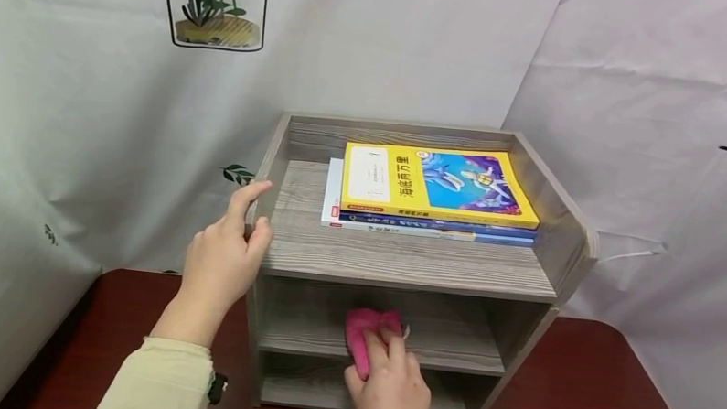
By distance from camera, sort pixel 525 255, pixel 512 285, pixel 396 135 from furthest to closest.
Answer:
pixel 396 135 → pixel 525 255 → pixel 512 285

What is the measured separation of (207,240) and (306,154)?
0.892 feet

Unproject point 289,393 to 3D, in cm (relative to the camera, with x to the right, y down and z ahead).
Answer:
(-11.0, 31.4, 61.2)

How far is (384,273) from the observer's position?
0.43m

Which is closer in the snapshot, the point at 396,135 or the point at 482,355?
the point at 482,355

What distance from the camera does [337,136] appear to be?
0.60m

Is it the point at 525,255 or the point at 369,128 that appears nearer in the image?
the point at 525,255

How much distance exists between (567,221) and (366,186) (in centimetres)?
21.2

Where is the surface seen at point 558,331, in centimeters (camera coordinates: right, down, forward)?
(35.3, 25.9, 81.2)

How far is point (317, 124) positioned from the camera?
588mm

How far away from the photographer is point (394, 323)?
1.700 feet

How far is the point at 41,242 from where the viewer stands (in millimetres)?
492

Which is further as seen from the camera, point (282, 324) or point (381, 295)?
point (381, 295)

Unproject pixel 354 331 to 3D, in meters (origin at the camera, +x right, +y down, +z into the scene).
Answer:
(-0.011, 0.171, 0.506)

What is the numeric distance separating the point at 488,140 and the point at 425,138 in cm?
8.5

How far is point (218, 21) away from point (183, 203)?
322mm

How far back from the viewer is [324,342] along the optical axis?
0.52 m

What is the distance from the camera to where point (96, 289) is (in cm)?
72.8

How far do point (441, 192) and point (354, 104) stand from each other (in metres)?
0.18

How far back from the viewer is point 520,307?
0.51 metres

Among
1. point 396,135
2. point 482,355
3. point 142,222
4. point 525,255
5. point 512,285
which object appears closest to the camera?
point 512,285

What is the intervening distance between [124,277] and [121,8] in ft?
1.74

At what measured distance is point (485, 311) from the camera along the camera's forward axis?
1.961ft
